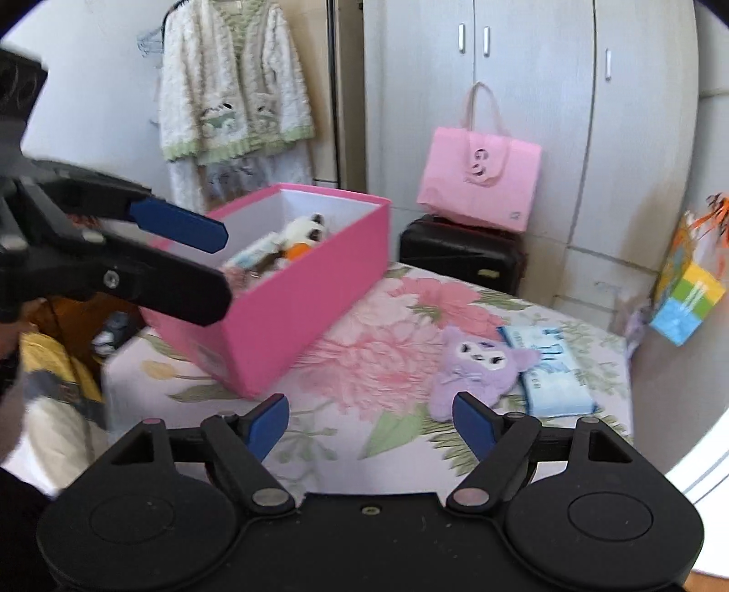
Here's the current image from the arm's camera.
How much distance lies between the point at (233, 359) and the point at (393, 200), point to point?
A. 63.6 cm B. 27.4 cm C. 96.9 cm D. 41.7 cm

C

how far away is the point at (261, 498) from the camera in this shot
A. 5.5 cm B. 3.0 cm

A

I want to know how far the point at (393, 200) is from the camera.
A. 72.6 cm B. 110.4 cm

B

For my depth test, please say which of the point at (222, 193) and the point at (506, 204) is the farther object.
A. the point at (506, 204) B. the point at (222, 193)

B

How far back from the lens is the point at (151, 375)?
A. 49.2 cm B. 32.7 cm

B

Is the point at (233, 359) less than 47 cm away from where the picture was taken?
A. Yes B. No

A

From the camera, how far is the point at (490, 239)?
A. 173.2 cm B. 347.7 cm C. 697.7 cm D. 86.3 cm

D

In three-dimensional space, how far apart are the point at (506, 204) and the point at (490, 239)?
A. 10.7 cm B. 40.7 cm C. 20.8 cm D. 79.3 cm

A

